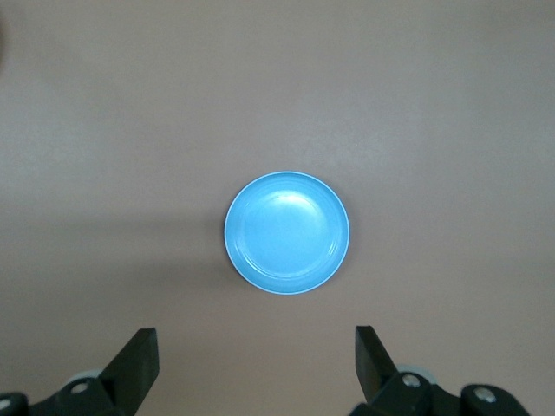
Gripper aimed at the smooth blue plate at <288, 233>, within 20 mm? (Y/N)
N
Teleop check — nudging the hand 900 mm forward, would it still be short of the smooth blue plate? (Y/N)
N
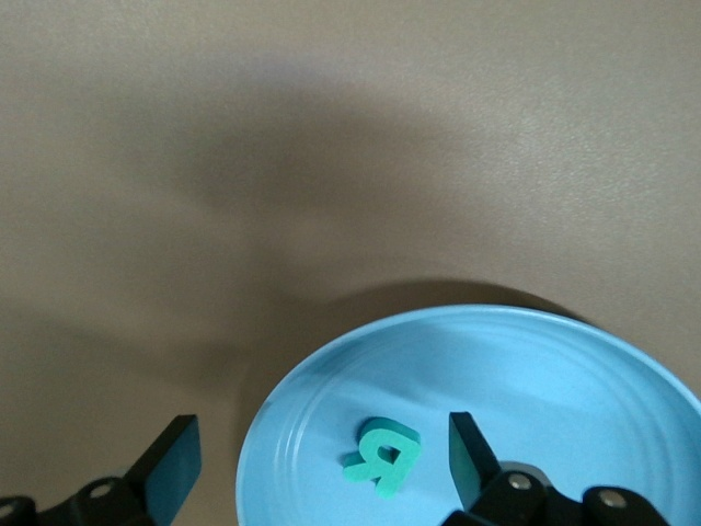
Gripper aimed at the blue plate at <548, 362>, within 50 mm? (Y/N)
N
